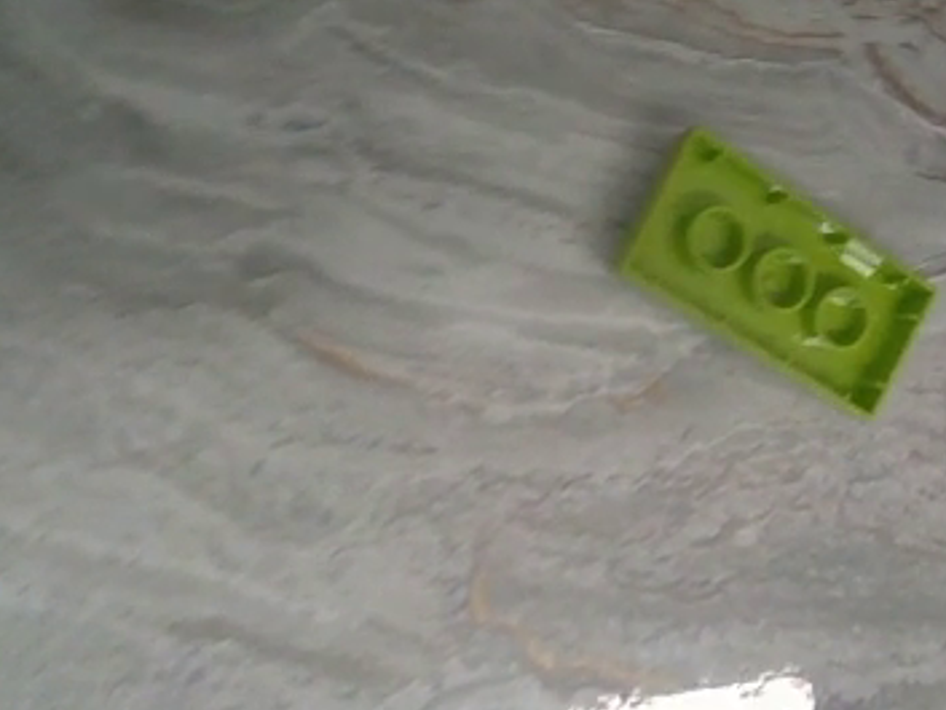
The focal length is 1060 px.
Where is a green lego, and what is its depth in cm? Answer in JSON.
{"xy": [732, 245], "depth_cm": 21.1}
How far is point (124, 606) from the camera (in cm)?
19.2
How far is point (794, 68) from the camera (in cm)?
21.8
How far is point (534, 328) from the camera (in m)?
0.209
